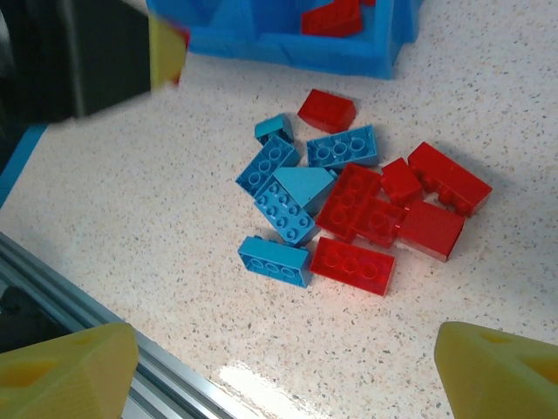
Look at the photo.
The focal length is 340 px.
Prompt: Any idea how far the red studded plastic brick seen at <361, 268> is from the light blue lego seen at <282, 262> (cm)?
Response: approx. 6.6cm

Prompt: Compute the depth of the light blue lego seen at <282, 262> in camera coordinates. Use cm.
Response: approx. 29.0cm

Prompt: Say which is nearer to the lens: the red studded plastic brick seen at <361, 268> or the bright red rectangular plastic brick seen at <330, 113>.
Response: the red studded plastic brick

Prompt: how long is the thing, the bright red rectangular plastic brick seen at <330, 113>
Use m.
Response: approx. 0.052m

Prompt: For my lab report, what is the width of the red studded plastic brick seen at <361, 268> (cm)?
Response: approx. 3.0cm

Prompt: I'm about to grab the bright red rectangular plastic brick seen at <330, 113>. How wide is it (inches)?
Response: approx. 1.4in

